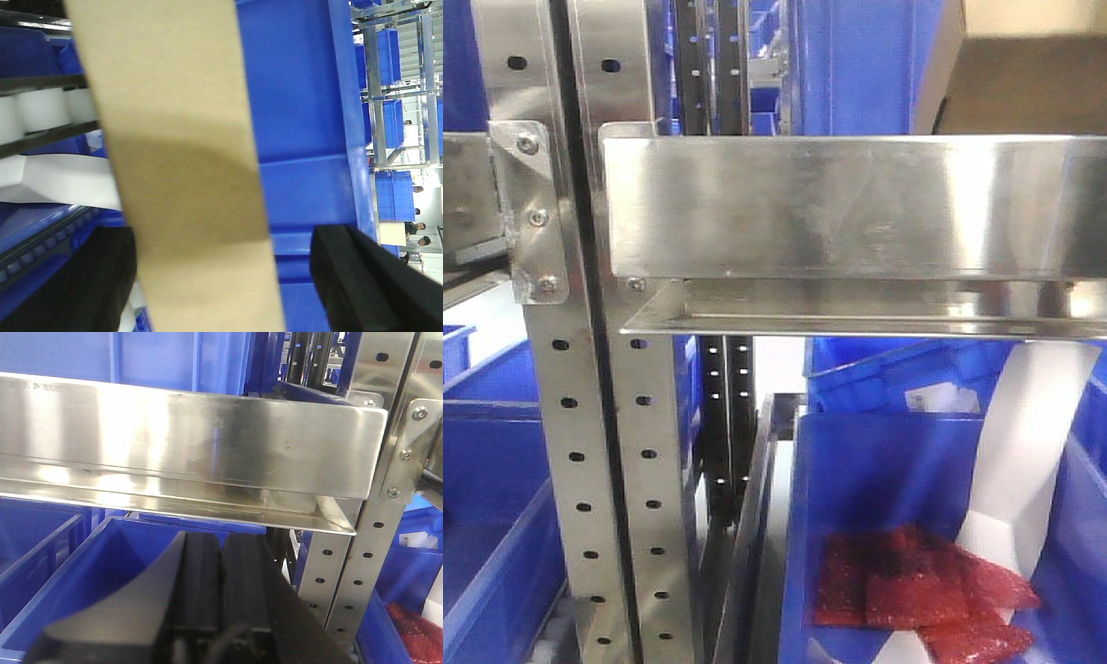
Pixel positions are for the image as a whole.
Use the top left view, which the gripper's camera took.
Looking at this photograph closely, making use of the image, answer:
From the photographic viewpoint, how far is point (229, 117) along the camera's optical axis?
11.0 centimetres

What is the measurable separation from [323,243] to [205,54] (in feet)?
0.218

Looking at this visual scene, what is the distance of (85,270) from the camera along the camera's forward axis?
0.086m

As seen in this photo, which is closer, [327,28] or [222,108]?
[222,108]

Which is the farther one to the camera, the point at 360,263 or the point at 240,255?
the point at 240,255

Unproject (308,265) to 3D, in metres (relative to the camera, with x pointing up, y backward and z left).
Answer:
(-0.112, -0.345, -0.088)

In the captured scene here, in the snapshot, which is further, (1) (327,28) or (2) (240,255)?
(1) (327,28)

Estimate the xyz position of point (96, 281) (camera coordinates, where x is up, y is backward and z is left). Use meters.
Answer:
(-0.030, -0.082, 0.030)

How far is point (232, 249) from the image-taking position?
11.8 cm

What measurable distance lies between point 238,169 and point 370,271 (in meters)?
0.048

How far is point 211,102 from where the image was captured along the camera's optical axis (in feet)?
0.359

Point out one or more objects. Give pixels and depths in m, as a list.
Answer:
- cardboard box [180,138]: 0.111 m

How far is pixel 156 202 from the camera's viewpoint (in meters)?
0.114

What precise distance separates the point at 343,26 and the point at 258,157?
0.128 meters

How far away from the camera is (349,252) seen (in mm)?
91

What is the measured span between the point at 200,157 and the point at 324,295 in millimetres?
55

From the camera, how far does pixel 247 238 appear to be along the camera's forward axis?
0.118 m

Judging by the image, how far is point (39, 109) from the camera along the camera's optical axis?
11.2cm
